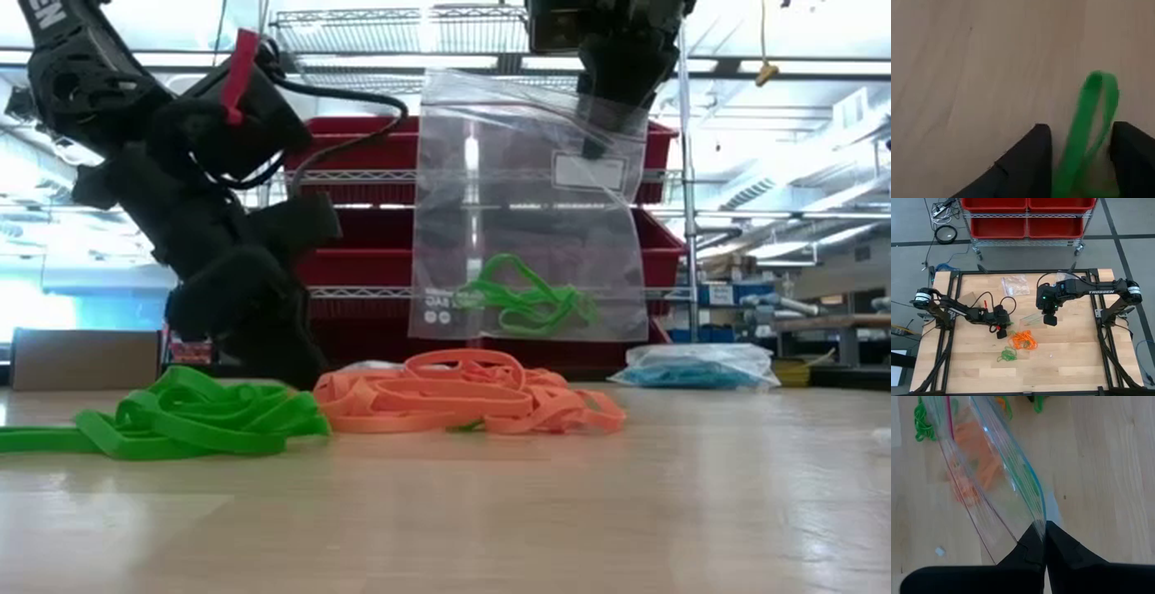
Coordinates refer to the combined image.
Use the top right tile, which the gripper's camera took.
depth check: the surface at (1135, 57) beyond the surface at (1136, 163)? Yes
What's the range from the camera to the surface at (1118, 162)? 0.10 meters
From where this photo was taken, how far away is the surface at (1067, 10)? 0.12 meters
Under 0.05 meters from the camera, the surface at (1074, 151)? No
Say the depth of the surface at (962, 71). 0.11 meters
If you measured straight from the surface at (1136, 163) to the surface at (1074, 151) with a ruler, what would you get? 0.03 meters
